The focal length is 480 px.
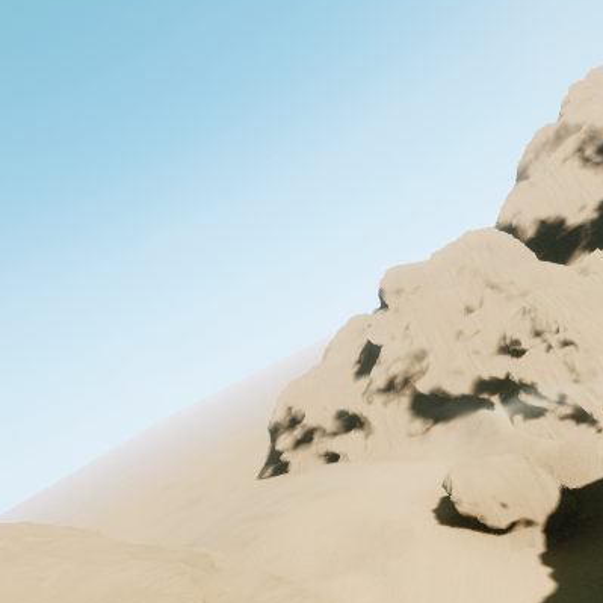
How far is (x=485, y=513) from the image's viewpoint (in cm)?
3713

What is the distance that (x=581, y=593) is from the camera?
2774 centimetres

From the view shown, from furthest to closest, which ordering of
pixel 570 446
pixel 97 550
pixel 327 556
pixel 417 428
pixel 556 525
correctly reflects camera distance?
1. pixel 417 428
2. pixel 570 446
3. pixel 327 556
4. pixel 556 525
5. pixel 97 550

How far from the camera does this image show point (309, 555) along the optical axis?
40535 mm

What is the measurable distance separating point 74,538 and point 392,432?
183 feet

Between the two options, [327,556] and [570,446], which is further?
[570,446]

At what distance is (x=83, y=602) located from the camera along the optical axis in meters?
20.2

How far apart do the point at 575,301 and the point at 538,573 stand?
4534 centimetres

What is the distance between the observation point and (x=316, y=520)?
47748mm

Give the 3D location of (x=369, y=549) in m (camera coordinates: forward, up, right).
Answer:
(38.48, -21.32, 5.87)

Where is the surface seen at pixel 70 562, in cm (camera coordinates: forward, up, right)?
(2445, -1411, -1234)

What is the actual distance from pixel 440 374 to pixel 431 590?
4335 cm

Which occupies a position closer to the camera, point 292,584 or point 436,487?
point 292,584

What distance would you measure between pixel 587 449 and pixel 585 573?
1922 centimetres

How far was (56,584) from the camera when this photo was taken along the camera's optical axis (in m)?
21.9

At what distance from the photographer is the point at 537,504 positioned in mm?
35834

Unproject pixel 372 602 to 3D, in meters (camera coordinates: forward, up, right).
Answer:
(31.41, -21.43, 5.08)

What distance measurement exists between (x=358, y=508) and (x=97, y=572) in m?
30.1

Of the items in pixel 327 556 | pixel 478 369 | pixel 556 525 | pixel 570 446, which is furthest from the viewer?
pixel 478 369

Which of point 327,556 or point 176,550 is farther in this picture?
point 327,556

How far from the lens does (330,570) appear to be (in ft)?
122

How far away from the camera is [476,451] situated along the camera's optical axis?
5713 centimetres

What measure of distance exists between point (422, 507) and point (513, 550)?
11.6 m
